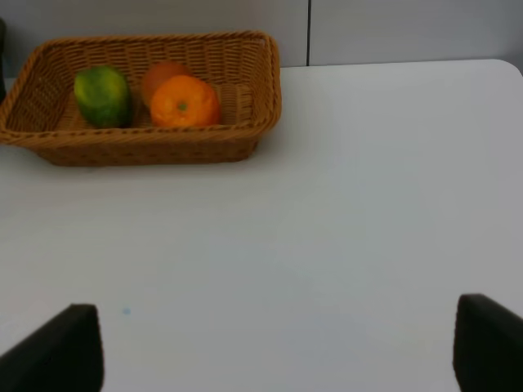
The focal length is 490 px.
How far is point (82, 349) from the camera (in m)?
0.11
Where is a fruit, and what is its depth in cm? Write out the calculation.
Pixel: (102, 93)
Edge pixels: (76, 99), (130, 94)
Apparent size = √((130 - 76)² + (99 - 94)²) = 54 px
Physical size ≈ 5.8 cm
Distance from the camera = focal length × physical size / apparent size = 490 × 5.8 / 54 = 52.6 cm
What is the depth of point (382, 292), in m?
0.43
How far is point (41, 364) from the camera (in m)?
0.09
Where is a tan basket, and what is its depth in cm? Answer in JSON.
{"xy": [42, 122], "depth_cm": 57.4}
